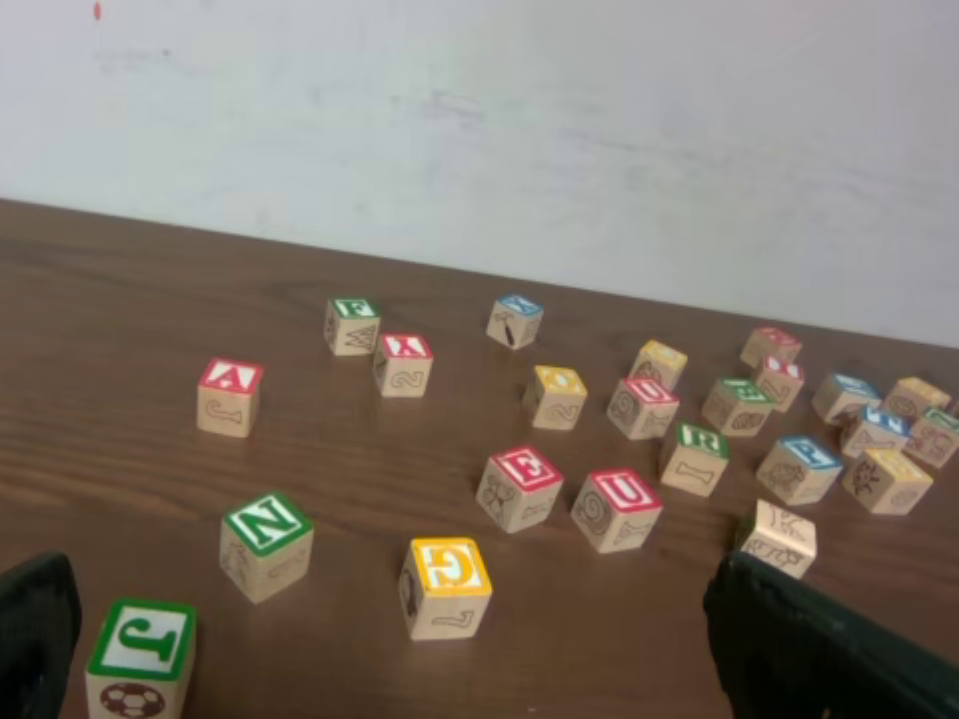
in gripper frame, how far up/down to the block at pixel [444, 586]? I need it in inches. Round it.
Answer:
down by 5 in
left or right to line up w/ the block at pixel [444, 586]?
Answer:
right
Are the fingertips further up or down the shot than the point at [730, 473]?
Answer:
down
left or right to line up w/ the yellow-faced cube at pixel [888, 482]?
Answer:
right
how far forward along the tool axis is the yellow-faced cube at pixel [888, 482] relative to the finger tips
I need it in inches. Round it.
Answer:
10 in
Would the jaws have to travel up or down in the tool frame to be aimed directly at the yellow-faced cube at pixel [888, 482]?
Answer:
down
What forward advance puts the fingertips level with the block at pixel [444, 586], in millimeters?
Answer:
127 mm
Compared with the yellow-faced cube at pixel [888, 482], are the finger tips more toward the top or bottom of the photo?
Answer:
bottom
